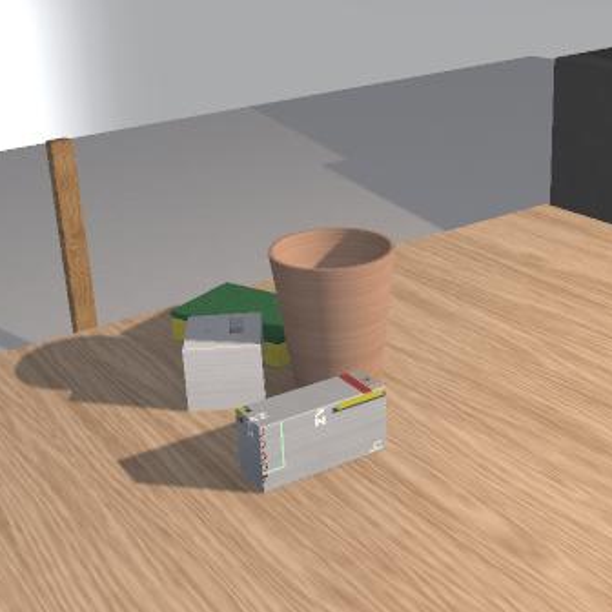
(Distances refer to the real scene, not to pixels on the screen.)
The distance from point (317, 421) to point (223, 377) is 0.12 m.
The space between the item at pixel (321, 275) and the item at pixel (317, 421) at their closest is 0.03 m.
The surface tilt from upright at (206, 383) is 0°.
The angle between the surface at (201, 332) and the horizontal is 0°.
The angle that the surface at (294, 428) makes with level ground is 89°.
